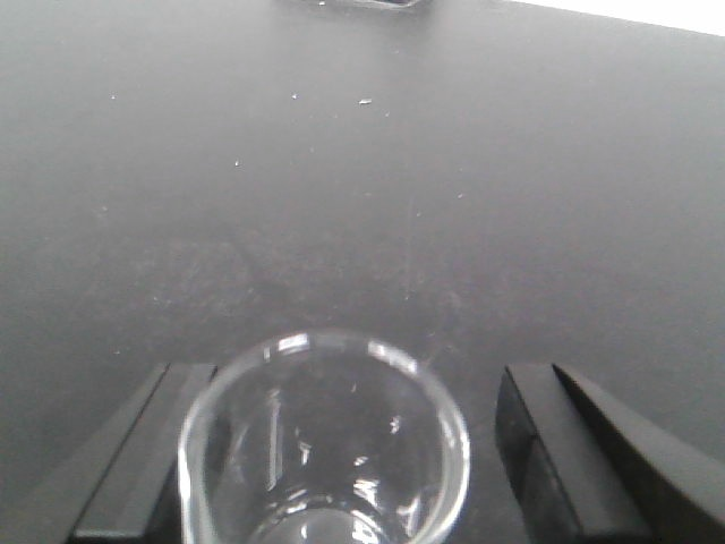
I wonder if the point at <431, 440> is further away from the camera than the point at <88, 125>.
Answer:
nope
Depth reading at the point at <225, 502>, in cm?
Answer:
11.4
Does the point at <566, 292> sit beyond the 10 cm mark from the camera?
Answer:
yep
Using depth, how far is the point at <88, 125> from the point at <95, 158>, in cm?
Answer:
4.1
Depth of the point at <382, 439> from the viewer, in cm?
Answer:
13.6
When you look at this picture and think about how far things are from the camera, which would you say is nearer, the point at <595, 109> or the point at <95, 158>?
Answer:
point at <95, 158>
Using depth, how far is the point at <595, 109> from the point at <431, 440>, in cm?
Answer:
36.4
